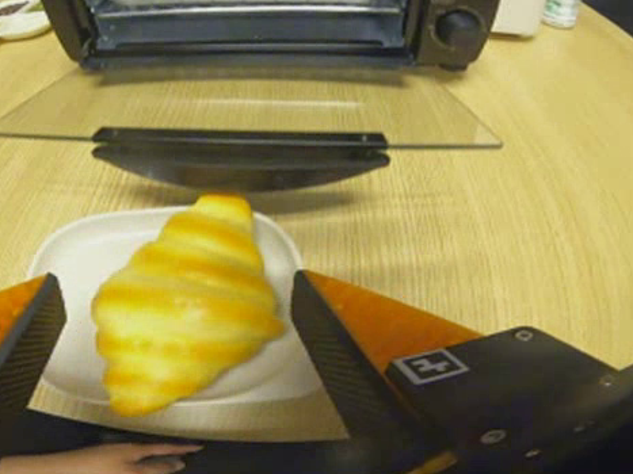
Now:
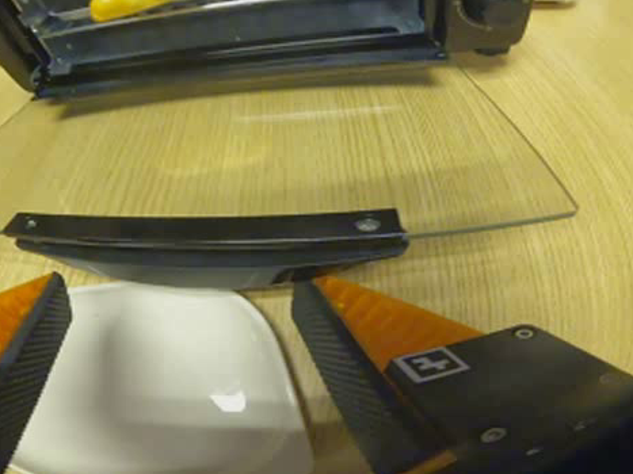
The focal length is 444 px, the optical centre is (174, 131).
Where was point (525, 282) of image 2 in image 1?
[465, 226]
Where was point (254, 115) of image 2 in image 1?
[266, 96]
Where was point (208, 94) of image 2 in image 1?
[229, 77]
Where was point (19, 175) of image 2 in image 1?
[63, 128]
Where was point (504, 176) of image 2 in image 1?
[452, 154]
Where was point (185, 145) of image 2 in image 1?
[210, 113]
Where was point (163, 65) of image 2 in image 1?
[197, 51]
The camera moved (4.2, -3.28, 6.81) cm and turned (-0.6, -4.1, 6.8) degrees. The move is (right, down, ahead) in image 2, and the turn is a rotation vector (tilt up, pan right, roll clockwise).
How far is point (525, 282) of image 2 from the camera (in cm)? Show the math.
Match in image 1: (465, 226)
Lens distortion: too large to triangulate
Depth ≈ 13.2 cm
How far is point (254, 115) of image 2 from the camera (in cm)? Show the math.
Match in image 1: (266, 96)
Lens distortion: small
With the camera's turn undone = (266, 96) rotated by (0.6, 4.1, -6.8) degrees = (295, 78)
Shift in x = 295 - 254 = 41 px
Pixels from centre = 295 - 174 = 121 px
Depth = (focal length × move right - pixels from centre × move ahead) / shift = (444 × 4.2 - 121 × 6.81) / 41 = (1864.8 - 824.01) / 41 = 1040.79 / 41 = 25.4 cm
